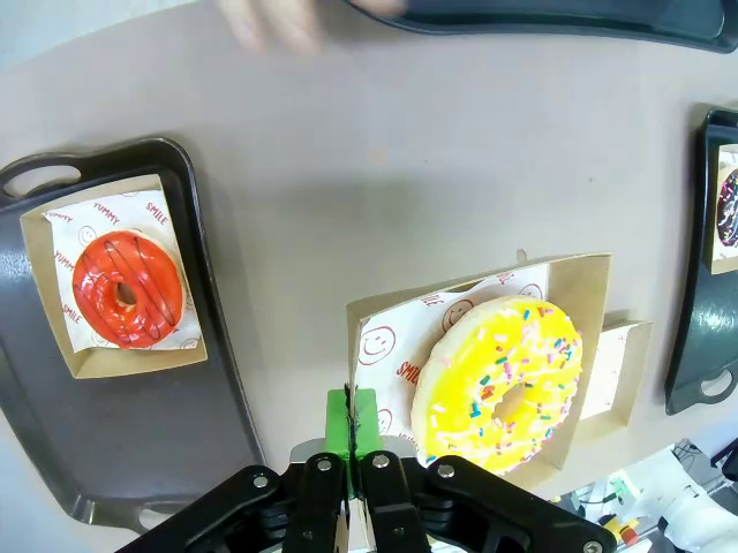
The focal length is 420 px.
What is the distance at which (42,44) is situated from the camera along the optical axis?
0.234 m

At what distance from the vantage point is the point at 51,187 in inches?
10.71

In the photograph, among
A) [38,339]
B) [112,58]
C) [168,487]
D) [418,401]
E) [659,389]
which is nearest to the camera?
[418,401]

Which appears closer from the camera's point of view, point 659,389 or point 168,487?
point 168,487

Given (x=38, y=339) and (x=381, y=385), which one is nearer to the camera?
(x=381, y=385)

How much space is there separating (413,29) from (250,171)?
166 mm

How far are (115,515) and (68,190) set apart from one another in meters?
0.370

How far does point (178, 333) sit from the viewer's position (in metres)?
0.307

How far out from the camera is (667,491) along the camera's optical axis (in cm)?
57.5

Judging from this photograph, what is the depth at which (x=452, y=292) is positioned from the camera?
0.166 metres

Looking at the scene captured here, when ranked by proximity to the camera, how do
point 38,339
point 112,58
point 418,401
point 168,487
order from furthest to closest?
point 168,487
point 38,339
point 112,58
point 418,401

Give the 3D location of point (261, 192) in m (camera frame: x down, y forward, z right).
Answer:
(-0.070, 0.307, -0.076)

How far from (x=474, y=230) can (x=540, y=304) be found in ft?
0.613

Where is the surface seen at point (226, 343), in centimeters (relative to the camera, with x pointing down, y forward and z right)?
(4.9, 33.5, -11.3)

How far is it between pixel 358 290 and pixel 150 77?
24.1cm

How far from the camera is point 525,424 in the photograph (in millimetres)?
173

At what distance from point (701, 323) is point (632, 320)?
0.389 feet

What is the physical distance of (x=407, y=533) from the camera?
73 millimetres

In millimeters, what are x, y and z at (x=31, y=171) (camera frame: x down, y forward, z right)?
(-94, 259, -271)

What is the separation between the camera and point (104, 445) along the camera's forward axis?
35.7 centimetres

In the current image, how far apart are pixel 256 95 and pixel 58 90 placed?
0.572 feet

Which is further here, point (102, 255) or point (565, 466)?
point (565, 466)

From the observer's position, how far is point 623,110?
0.321 m
